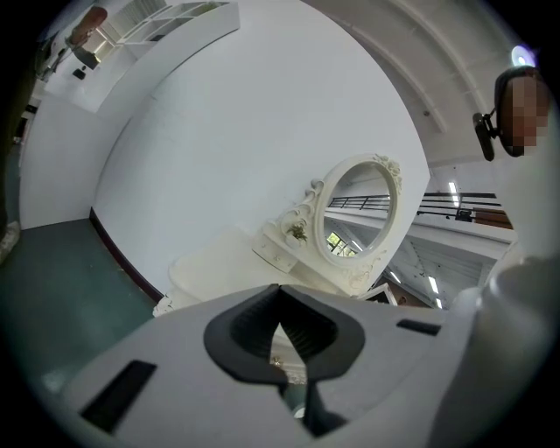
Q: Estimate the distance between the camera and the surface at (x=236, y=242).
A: ~0.453 metres.
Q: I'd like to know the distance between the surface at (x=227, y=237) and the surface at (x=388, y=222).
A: ~0.900 metres.
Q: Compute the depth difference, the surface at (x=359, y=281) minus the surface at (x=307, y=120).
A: ~0.127 metres.
